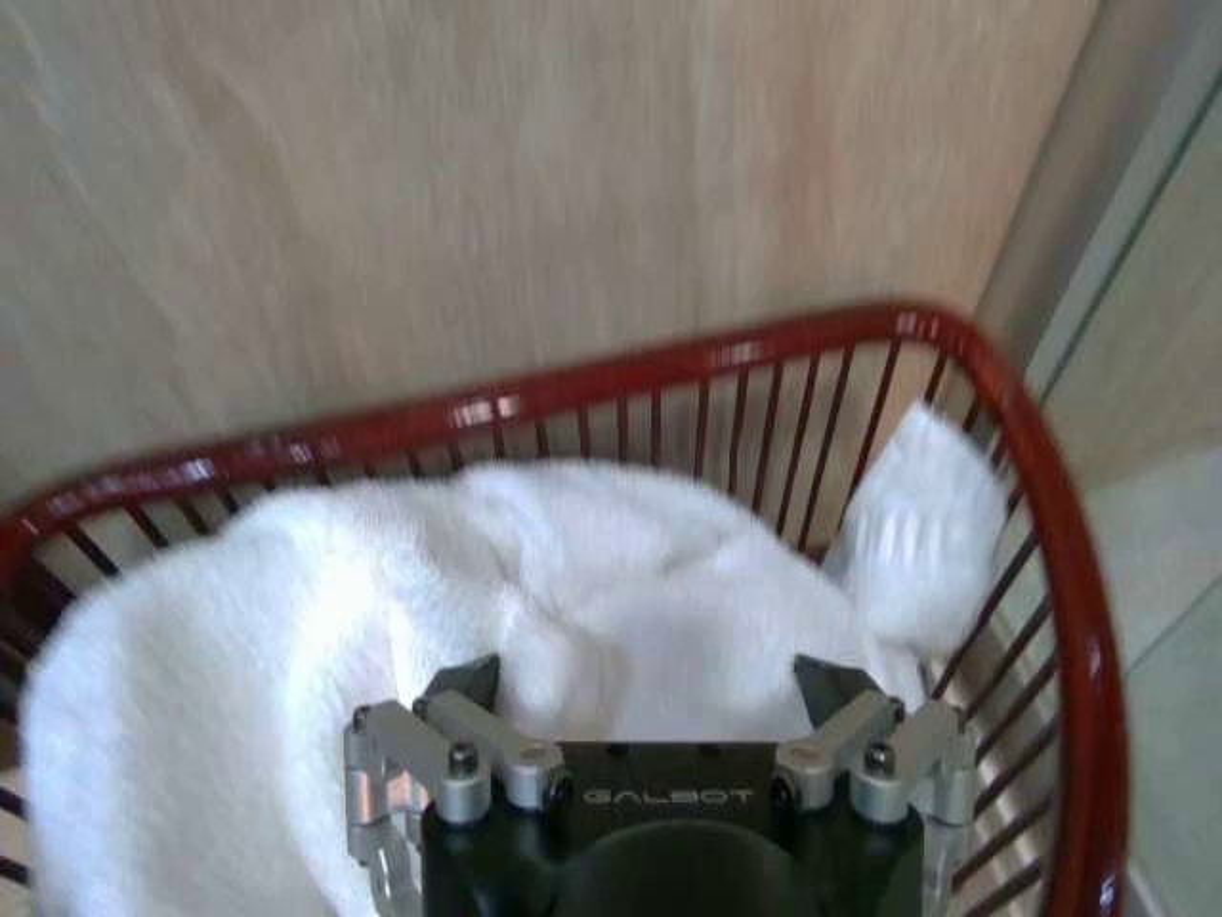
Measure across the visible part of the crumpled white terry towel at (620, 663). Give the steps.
Real size ≈ 34.5 cm
Opposite edges: (21, 746), (976, 614)
Size in pixels = √((976 - 21)² + (746 - 614)²) = 964 px
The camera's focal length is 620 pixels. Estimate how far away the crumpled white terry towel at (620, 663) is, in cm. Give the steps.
Distance = focal length × real size / size in pixels = 620 × 34.5 / 964 = 22.2 cm
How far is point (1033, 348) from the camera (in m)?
0.327
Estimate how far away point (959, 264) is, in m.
0.311
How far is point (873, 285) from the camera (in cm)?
30.5
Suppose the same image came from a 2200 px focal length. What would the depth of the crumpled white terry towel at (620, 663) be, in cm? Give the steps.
Distance = focal length × real size / size in pixels = 2200 × 34.5 / 964 = 78.7 cm
